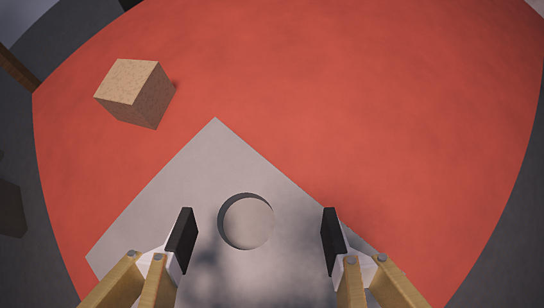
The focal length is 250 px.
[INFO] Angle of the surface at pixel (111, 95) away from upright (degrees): 90°
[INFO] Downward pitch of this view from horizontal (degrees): 67°
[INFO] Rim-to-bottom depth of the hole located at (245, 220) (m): 0.019 metres
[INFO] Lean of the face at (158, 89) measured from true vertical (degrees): 0°
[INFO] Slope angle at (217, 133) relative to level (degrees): 0°
